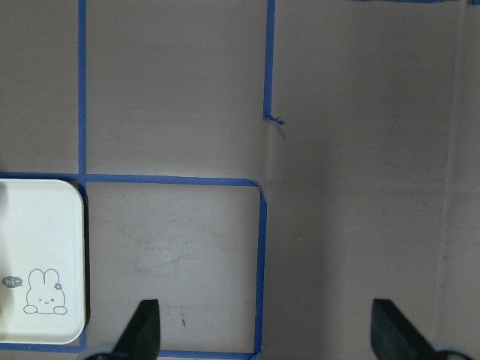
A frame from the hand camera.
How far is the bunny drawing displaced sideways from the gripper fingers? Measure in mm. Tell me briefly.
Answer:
Close to 283 mm to the left.
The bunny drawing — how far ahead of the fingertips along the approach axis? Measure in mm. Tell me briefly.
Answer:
297 mm more.
